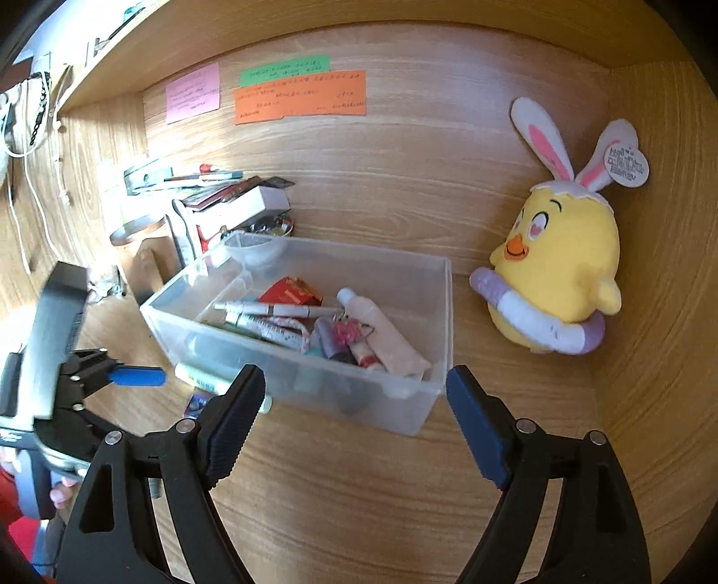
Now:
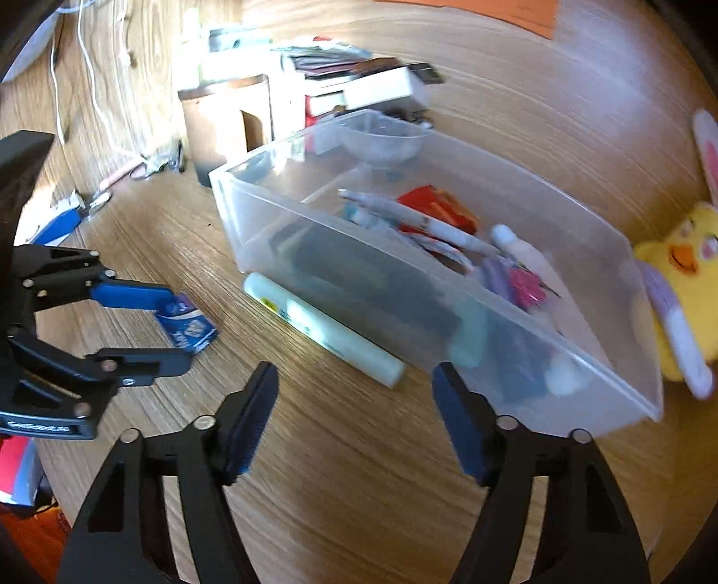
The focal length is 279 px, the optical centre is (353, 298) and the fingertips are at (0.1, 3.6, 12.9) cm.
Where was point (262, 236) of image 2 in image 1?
[177, 342]
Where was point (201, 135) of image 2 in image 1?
[132, 270]
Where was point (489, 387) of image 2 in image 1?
[329, 404]
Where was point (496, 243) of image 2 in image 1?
[340, 303]
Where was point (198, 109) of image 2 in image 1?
[125, 252]
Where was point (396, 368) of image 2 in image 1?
[268, 401]
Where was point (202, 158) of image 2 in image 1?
[135, 287]
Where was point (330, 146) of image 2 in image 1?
[223, 260]
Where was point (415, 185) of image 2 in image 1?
[277, 279]
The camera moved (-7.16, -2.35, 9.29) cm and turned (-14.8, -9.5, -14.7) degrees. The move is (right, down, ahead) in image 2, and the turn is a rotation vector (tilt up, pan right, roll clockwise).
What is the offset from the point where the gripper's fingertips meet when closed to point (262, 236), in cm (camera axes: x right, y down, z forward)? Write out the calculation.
In image 1: (177, 342)
Lens distortion: too large to triangulate
Depth by eye ≈ 14.3 cm
Right of the camera ≈ -5.0 cm
Down from the camera ≈ -3.4 cm
Offset = (right, down, depth) − fingertips = (-5.0, -3.4, 14.3) − (0.1, 3.6, 12.9) = (-5.1, -7.0, 1.4) cm
If I closed now, would that point be between the fingertips? no
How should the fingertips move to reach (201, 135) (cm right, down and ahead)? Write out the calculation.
In image 1: (132, 270)
Lens distortion: too large to triangulate
Depth by eye ≈ 19.5 cm
Right of the camera ≈ -14.0 cm
Down from the camera ≈ -15.0 cm
Offset = (right, down, depth) − fingertips = (-14.0, -15.0, 19.5) − (0.1, 3.6, 12.9) = (-14.1, -18.6, 6.6) cm
If I closed now, would that point be between the fingertips? no
